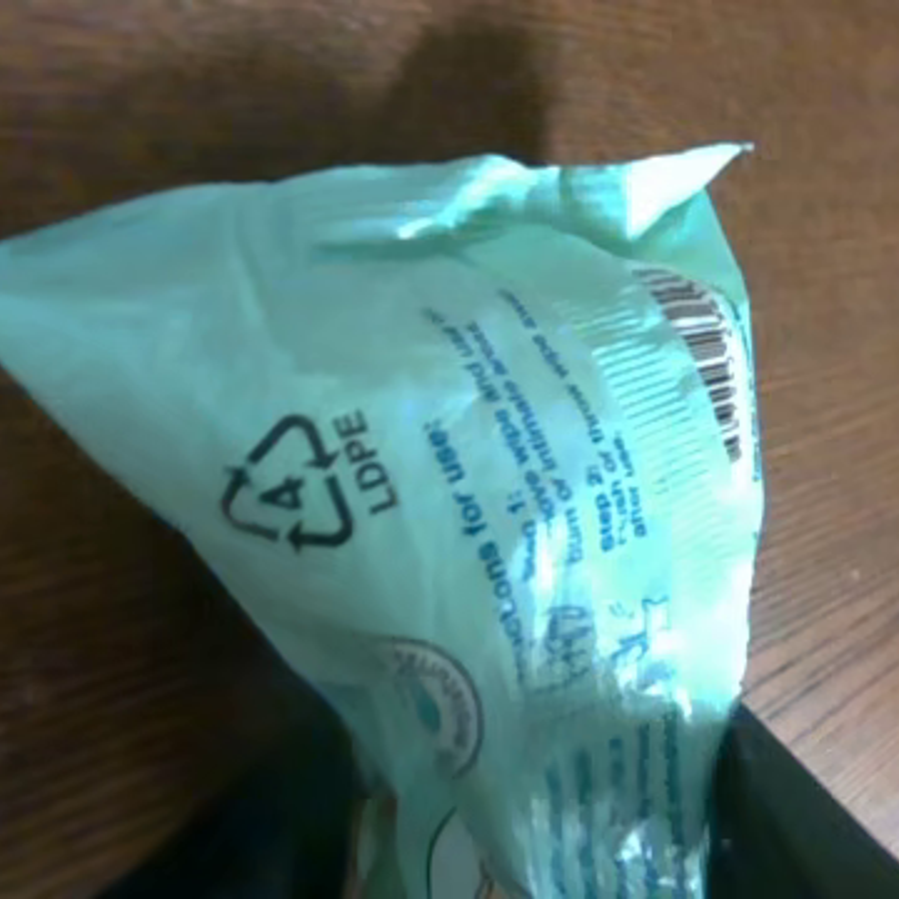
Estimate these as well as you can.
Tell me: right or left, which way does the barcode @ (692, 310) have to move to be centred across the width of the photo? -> left
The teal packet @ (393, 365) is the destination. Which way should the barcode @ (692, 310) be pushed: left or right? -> left
